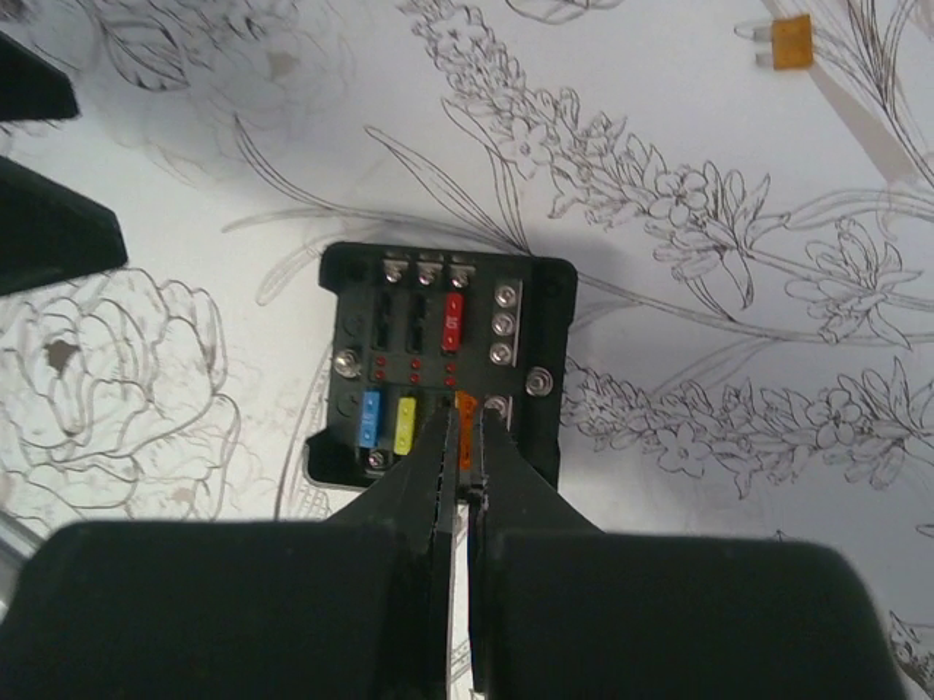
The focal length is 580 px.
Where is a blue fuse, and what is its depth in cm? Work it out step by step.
Position in the image: (371, 397)
Edges: (367, 446), (372, 391)
Apparent size = sqrt((372 - 367)**2 + (446 - 391)**2) = 55 px
True size ~ 1.9 cm
Depth = focal length * true size / apparent size = 580 * 1.9 / 55 = 20.0 cm
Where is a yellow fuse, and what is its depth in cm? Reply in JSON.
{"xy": [406, 404], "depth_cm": 19.6}
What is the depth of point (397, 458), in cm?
20.1
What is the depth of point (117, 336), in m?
0.242
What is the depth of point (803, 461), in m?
0.214
